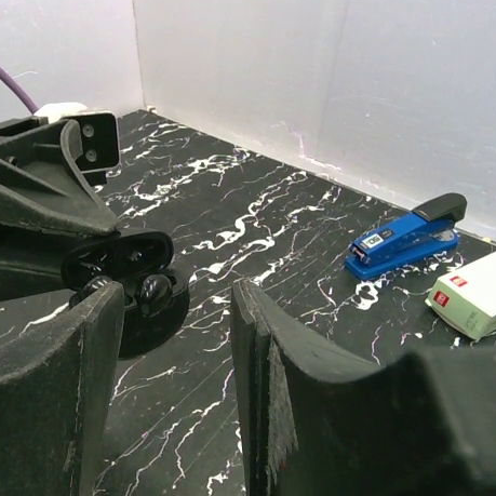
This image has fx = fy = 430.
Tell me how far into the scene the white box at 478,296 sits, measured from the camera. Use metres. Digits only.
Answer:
0.380
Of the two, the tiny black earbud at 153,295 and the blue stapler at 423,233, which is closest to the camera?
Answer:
tiny black earbud
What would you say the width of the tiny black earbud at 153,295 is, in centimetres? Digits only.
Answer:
1.3
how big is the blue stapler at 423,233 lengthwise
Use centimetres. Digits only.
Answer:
14.7
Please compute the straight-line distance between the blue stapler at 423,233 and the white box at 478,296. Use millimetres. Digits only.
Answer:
102
